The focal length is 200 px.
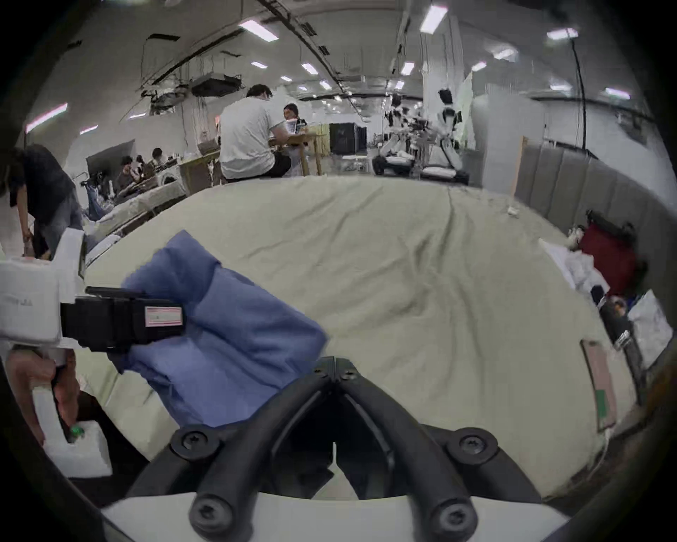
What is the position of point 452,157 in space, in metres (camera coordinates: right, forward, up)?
(1.621, 2.261, 1.618)

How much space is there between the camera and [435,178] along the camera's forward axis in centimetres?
239.5

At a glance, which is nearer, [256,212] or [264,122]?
[256,212]

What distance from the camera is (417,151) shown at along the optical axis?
124.36 inches

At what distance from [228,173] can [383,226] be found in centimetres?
136.8

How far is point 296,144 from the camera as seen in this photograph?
1.631 m

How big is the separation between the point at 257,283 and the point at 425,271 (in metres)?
0.268

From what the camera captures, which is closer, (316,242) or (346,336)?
(346,336)

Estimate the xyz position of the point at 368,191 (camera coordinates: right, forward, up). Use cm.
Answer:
(11.0, 69.8, 29.6)

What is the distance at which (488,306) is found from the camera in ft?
0.785

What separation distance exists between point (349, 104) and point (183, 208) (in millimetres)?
7530

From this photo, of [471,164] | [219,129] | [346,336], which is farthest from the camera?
[471,164]

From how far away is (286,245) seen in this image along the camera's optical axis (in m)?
0.389

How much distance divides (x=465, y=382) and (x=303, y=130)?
2.533 metres

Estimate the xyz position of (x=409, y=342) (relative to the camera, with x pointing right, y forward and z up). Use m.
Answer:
(0.080, 0.209, -0.080)

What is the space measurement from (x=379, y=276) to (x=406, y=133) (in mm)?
3645

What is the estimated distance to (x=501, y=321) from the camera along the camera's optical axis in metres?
0.214

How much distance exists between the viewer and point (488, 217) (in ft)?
1.680

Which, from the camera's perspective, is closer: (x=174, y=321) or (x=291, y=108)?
(x=174, y=321)

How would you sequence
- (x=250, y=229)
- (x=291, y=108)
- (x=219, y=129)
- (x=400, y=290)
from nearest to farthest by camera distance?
(x=400, y=290) < (x=250, y=229) < (x=219, y=129) < (x=291, y=108)

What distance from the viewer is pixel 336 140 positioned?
21.082 ft

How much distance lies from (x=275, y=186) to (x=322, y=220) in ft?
1.763

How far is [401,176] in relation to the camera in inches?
128.28
